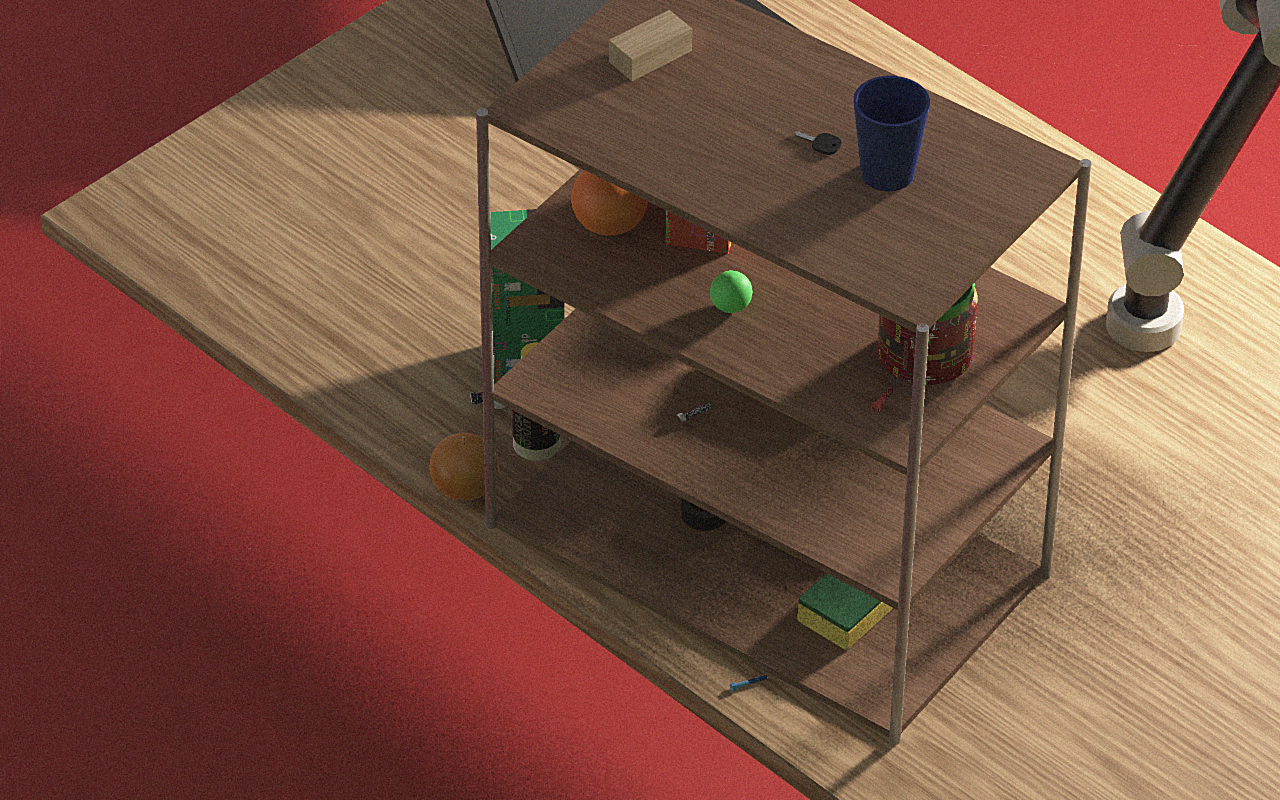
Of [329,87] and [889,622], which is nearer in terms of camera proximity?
[889,622]

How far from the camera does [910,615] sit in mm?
4666

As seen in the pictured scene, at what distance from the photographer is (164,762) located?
544.4cm

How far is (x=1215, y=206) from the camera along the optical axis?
613.6cm

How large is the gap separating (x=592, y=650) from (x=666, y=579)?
2.906 ft

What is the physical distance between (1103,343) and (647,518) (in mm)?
550

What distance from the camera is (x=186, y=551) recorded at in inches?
223.73

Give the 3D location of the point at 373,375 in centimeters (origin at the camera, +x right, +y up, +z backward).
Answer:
(-27.8, 2.6, -491.7)

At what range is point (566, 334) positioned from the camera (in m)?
4.687

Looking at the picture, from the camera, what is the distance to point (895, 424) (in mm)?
4344

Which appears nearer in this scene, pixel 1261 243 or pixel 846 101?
pixel 846 101

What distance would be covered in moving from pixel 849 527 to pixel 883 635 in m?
0.187

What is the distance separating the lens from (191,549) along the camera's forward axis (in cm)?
568.5

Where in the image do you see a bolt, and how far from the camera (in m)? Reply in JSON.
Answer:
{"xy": [692, 413], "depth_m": 4.598}

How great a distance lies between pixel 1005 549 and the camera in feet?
15.522

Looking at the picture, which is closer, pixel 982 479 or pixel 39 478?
pixel 982 479

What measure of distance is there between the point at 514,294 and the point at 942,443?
2.107ft

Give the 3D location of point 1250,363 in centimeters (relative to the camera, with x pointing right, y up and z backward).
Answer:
(63.9, 3.8, -493.9)

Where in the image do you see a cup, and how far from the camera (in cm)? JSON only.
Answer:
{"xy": [889, 130], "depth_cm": 423.7}
